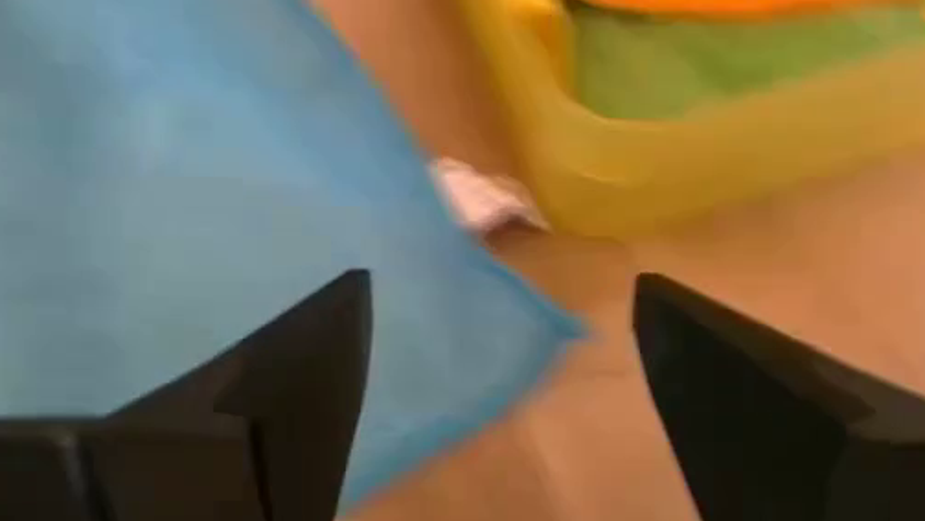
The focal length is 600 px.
Question: Can you see if the teal-blue microfiber towel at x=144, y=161 is left of the fingertips? Answer in JSON.
Answer: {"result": true}

Question: How far is the teal-blue microfiber towel from where the picture was taken? In cm, please. Answer in JSON.
Answer: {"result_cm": 20.5}

